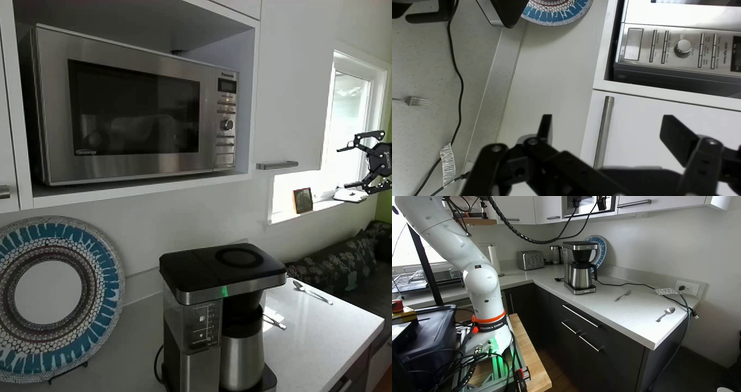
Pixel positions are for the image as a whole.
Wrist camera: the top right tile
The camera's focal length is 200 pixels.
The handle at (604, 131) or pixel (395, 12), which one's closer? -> The handle at (604, 131), I think.
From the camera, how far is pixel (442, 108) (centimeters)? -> Roughly 65.4cm from the viewpoint.
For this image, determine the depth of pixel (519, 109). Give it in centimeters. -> Around 80.5cm.
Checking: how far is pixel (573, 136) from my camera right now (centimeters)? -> 74.0cm or so.
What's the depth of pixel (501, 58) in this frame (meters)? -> It's roughly 0.851m from the lens.
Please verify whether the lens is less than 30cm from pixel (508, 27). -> nope
